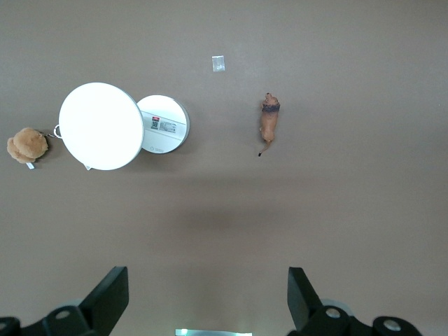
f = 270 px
The sideways and vertical offset from the gripper's axis to the lion statue is 9.2 centimeters right and 12.3 centimeters up.
Along the tool axis, the lion statue sits beyond the tool tip by 37.6 centimeters.
